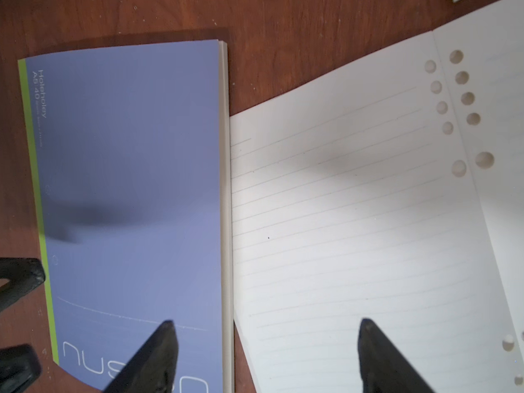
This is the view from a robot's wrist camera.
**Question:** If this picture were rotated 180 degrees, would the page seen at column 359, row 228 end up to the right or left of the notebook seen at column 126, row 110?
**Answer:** Left

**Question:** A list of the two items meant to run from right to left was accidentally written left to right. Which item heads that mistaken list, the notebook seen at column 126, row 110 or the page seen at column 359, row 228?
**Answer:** The notebook

